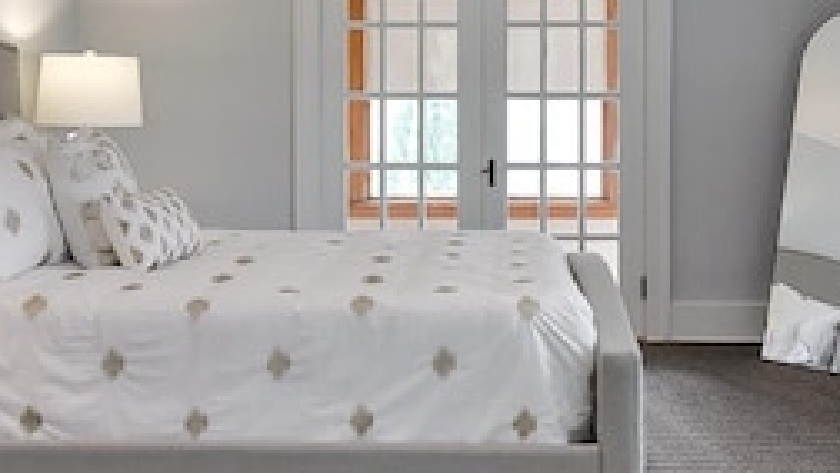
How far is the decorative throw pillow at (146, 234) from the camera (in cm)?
334.6
